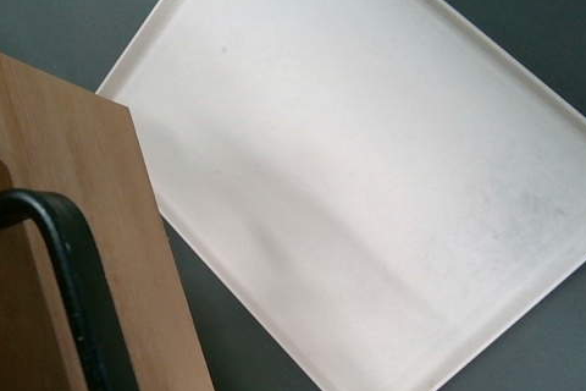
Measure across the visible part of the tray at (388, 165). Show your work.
Physical size ≈ 27.6 cm
Opposite edges: (213, 270), (477, 28)
Size in pixels = √((477 − 213)² + (270 − 28)²) = 358 px
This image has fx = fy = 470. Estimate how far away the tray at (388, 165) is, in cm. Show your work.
Distance = focal length × physical size ÷ size in pixels = 470 × 27.6 ÷ 358 = 36.2 cm
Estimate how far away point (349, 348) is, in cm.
37.9
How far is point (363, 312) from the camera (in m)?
0.37
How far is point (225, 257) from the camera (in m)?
0.41
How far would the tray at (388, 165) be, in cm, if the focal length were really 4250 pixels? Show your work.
Distance = focal length × physical size ÷ size in pixels = 4250 × 27.6 ÷ 358 = 327.7 cm
